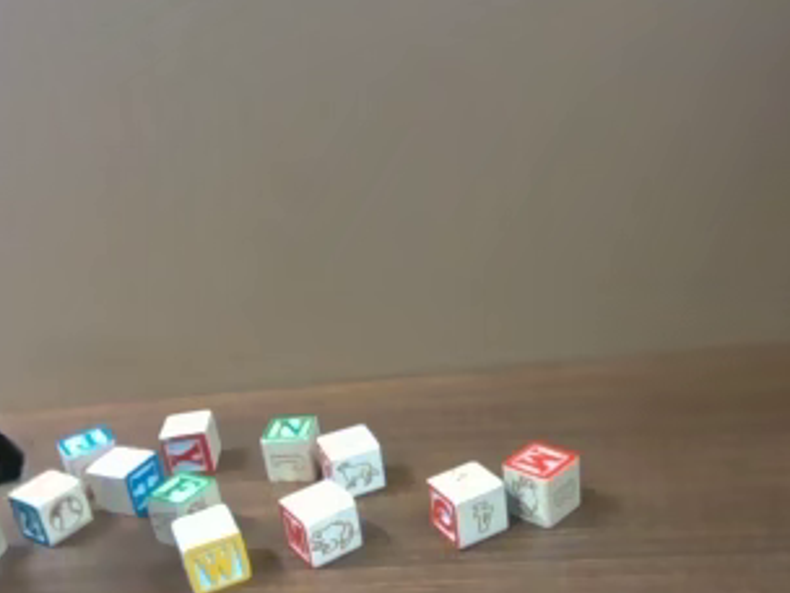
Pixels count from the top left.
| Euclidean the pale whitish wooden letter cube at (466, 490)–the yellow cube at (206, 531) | 5 in |
